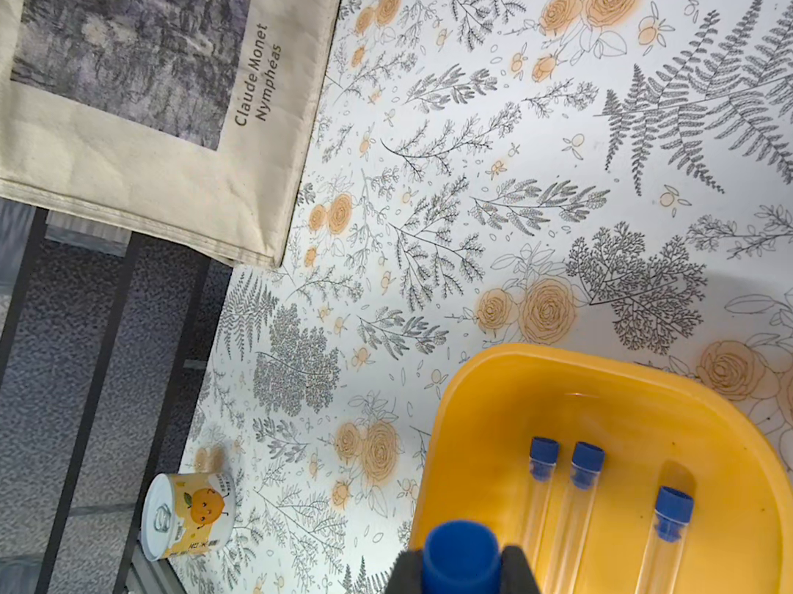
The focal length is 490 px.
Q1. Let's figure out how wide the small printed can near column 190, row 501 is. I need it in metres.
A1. 0.088

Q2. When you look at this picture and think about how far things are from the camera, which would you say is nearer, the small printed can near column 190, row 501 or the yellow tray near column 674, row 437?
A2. yellow tray

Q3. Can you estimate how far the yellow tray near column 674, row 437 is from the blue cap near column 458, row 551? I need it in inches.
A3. 7.4

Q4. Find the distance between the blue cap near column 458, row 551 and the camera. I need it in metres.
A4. 0.086

